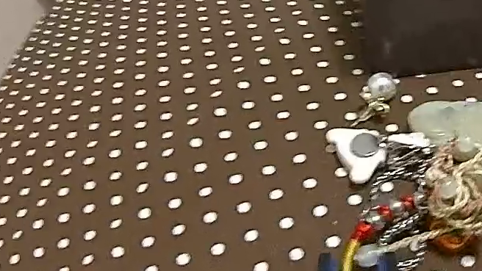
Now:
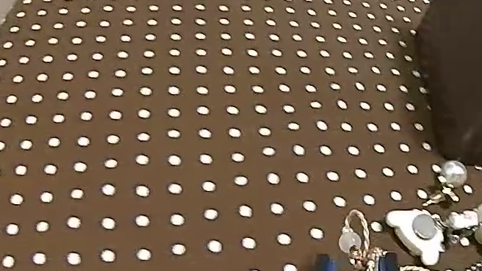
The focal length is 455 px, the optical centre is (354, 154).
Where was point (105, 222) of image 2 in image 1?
[62, 217]
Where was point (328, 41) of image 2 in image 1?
[255, 14]
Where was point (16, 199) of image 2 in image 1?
[1, 221]
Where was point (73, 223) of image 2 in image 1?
[39, 225]
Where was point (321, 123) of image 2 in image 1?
[245, 84]
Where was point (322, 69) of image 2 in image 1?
[248, 39]
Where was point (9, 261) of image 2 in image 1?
out of view
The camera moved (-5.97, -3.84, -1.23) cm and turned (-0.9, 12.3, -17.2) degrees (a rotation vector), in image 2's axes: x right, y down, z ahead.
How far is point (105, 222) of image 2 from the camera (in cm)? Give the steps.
Match in image 1: (62, 217)
Lens distortion: too large to triangulate
Depth by eye: about 13.0 cm
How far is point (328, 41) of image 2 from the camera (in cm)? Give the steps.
Match in image 1: (255, 14)
Lens distortion: too large to triangulate
Depth by eye: about 22.1 cm
